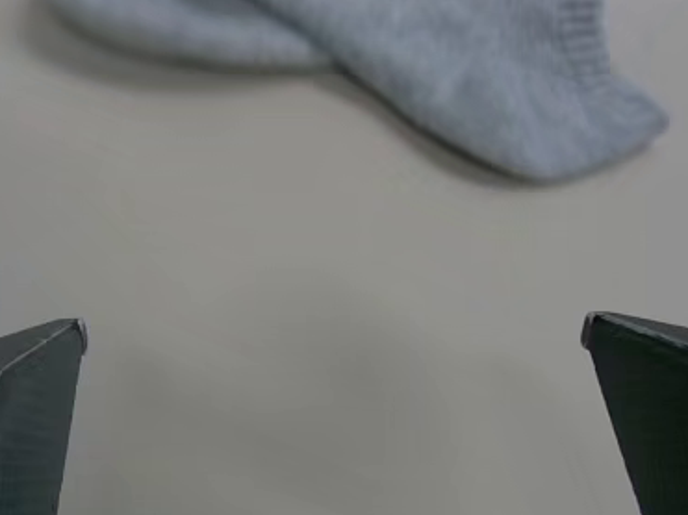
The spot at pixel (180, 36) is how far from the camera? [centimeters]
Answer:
20.8
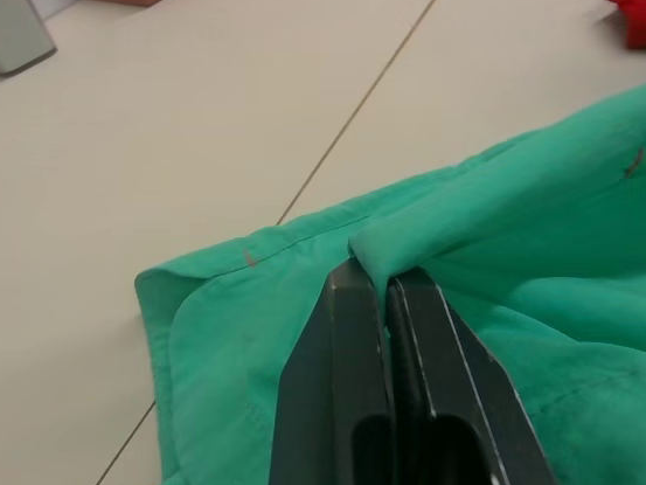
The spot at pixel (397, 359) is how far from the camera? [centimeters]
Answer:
6.7
